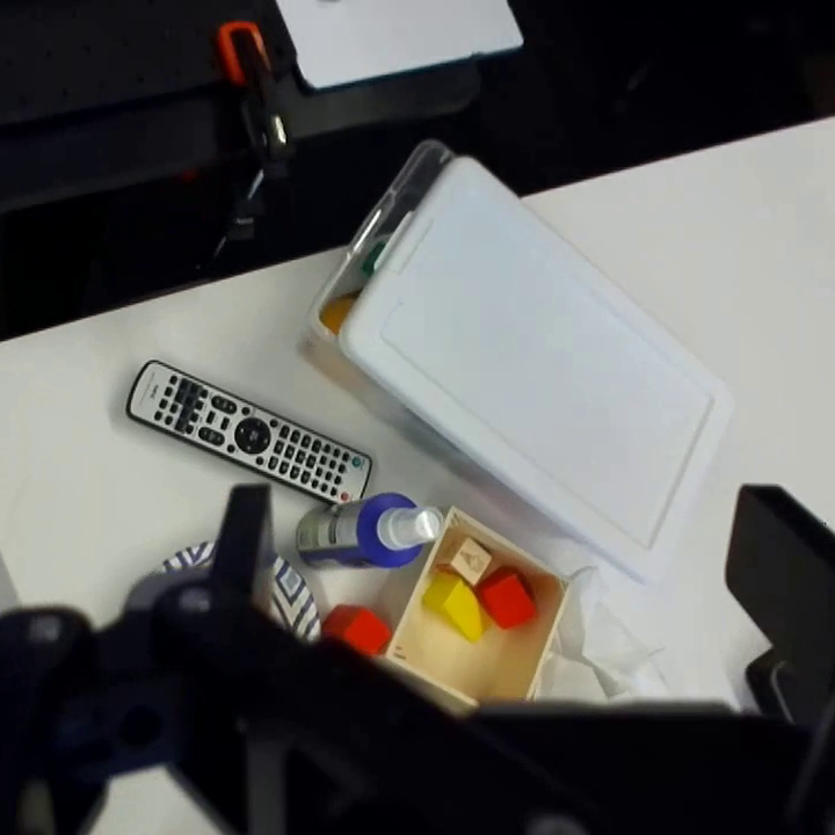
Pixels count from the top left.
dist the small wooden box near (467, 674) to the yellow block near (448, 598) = 7.3 centimeters
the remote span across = 4.9 centimeters
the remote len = 21.1 centimeters
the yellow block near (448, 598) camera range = 73.9 centimeters
